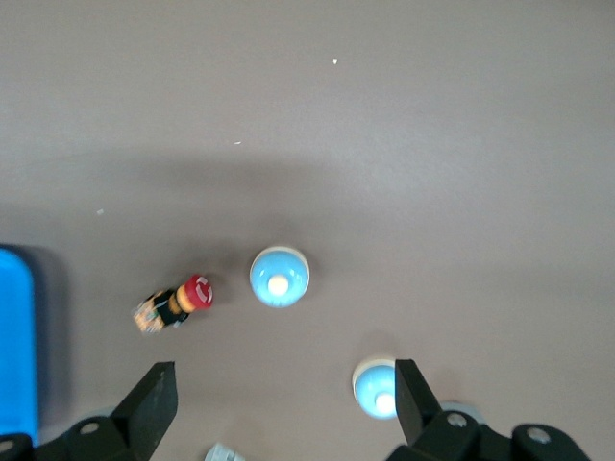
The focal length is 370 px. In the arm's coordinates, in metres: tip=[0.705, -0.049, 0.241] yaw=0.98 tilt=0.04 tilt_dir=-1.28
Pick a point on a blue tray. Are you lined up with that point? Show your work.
Blue tray: pixel (17, 333)
Spot straight below the gripper: (304, 252)
Offset right in the image ≈ -0.333 m
Offset up in the image ≈ -0.092 m
Image right, in the arm's axes = (cos(yaw), sin(yaw)) = (cos(0.98), sin(0.98)) = (0.557, 0.830)
Image up, in the arm's axes = (-sin(yaw), cos(yaw)) = (-0.830, 0.557)
Move = offset right × image right + offset up × image up = -0.333 × (0.557, 0.830) + (-0.092) × (-0.830, 0.557) = (-0.109, -0.328) m
New position = tip + move = (0.705, -0.049) + (-0.109, -0.328) = (0.596, -0.377) m
Length of the move = √((-0.109)² + (-0.328)²) = 0.346 m
Lined up (within 0.02 m)? 0.346 ≥ 0.02, so no
